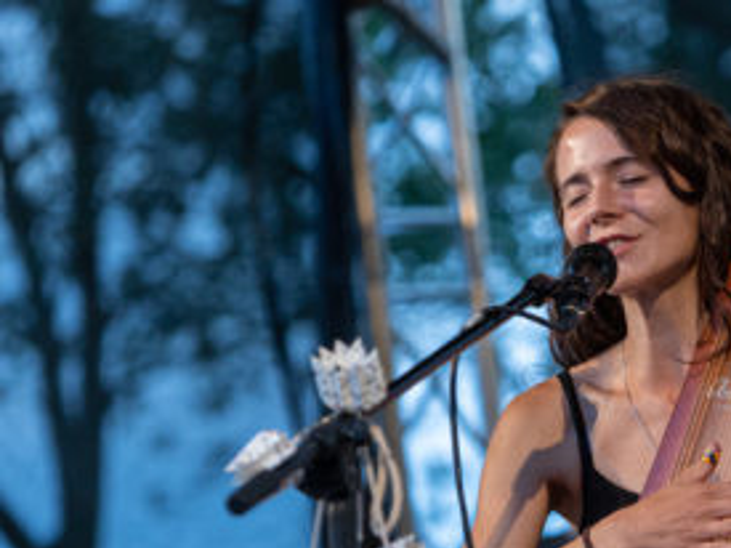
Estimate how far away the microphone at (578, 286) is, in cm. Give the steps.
Opposite edges: (613, 255), (550, 320)
Real size across the line of sight ≈ 8.3 cm
Apparent size = √((613 - 550)² + (320 - 255)²) = 91 px
Focal length ≈ 4270 px
Depth = focal length × real size / apparent size = 4270 × 8.3 / 91 = 389.5 cm
